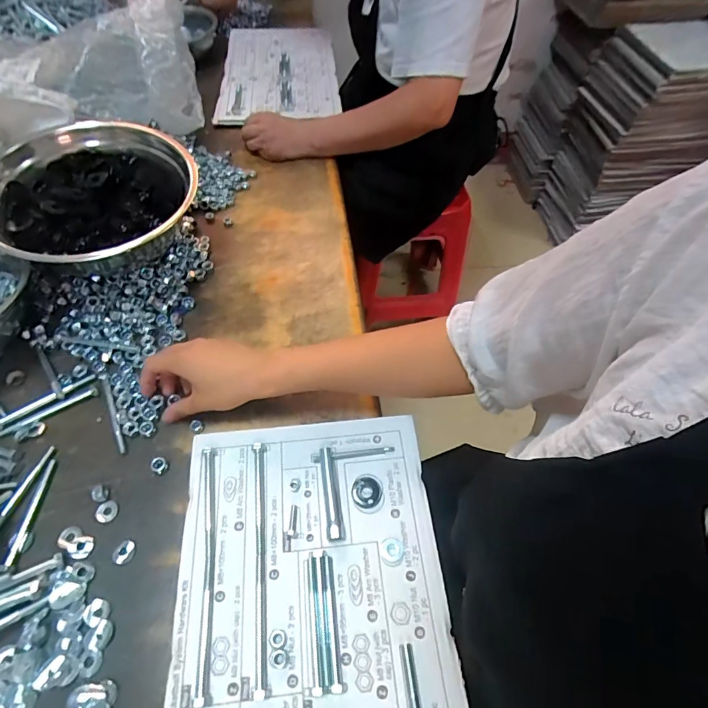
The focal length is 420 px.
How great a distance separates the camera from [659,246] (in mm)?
218

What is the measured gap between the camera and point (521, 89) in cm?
179.1

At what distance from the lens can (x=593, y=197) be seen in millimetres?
1585

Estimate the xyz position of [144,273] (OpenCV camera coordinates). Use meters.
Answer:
(-0.278, -0.107, 0.564)

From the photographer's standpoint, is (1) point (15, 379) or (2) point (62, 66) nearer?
(1) point (15, 379)

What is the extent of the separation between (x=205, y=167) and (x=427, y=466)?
0.61 meters

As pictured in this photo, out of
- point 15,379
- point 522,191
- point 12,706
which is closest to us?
point 12,706

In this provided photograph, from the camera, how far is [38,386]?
49.6 centimetres

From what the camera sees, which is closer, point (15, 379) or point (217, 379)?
point (217, 379)

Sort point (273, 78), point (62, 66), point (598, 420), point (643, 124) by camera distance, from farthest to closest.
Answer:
point (643, 124), point (273, 78), point (62, 66), point (598, 420)

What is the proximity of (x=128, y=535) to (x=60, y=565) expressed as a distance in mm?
58

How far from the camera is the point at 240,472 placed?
0.44 m

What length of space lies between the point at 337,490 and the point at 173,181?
1.588ft

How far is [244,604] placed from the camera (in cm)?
37.7

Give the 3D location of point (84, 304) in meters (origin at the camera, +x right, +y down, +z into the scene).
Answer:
(-0.347, -0.064, 0.546)

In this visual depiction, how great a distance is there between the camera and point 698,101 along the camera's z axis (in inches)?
50.60

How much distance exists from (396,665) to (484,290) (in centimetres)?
33.1

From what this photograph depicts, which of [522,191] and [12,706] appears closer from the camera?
[12,706]

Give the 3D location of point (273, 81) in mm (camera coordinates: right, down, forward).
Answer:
(-171, -577, 899)

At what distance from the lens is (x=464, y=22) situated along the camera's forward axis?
0.67 metres

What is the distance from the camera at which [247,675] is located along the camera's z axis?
349mm

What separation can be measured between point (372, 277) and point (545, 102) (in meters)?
1.15

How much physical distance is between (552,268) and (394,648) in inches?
13.15
